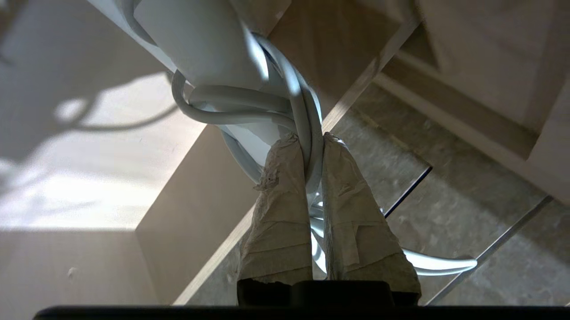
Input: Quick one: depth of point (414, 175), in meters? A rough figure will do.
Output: Its depth is about 0.31 meters.
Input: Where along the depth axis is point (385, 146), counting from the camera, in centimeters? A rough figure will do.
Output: Maybe 33 centimeters.
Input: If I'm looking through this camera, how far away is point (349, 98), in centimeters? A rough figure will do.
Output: 24 centimeters, roughly.
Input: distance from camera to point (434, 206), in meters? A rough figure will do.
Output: Roughly 0.29 meters from the viewpoint.
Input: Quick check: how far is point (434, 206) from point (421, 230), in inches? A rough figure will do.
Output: Around 1 inch, point to point.
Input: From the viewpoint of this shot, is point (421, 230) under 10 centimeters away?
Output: No.
